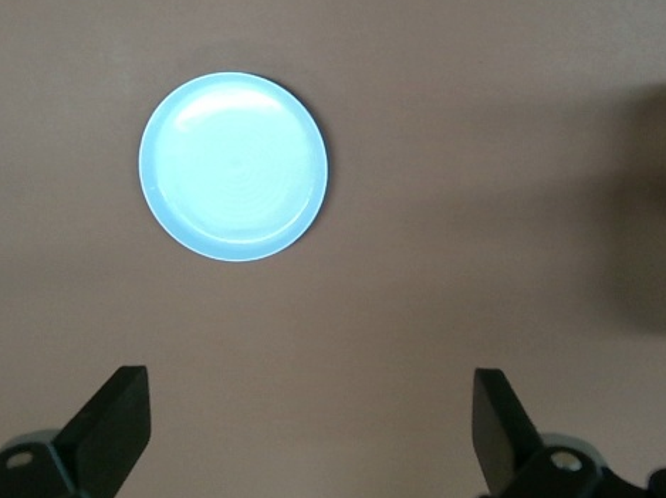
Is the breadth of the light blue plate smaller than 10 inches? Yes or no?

yes

